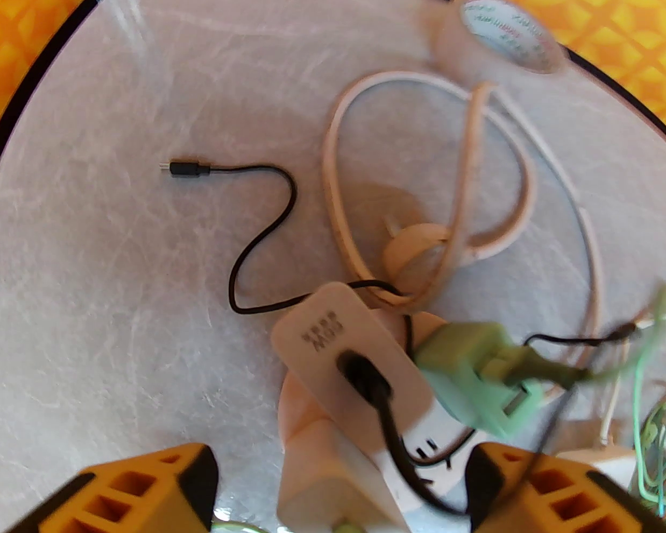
| the spot at (518, 356) observed depth | 3.9 in |
| lens-to-spot at (186, 132) distance | 7.4 in |
| the spot at (40, 328) depth from viewpoint | 6.4 in |
| farther of the spot at (292, 511) and the spot at (319, 284) | the spot at (319, 284) |
